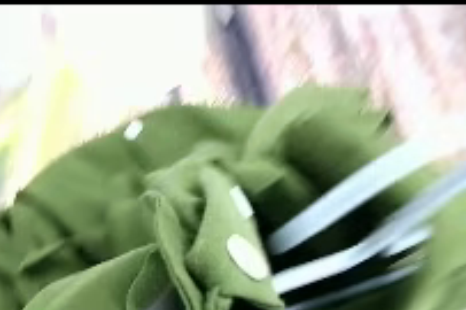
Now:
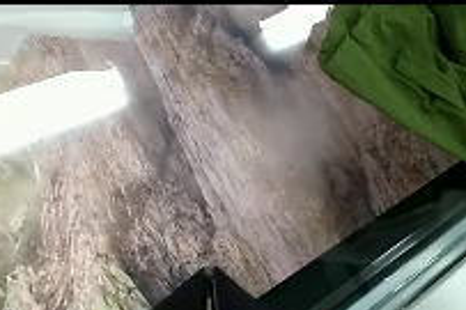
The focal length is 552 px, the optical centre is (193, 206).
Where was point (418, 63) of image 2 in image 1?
out of view
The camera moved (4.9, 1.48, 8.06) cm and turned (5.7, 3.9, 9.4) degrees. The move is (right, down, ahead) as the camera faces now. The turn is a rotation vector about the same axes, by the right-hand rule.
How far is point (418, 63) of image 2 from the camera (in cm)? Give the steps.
In image 1: out of view, so can't triangulate
Estimated depth ≈ 74.5 cm
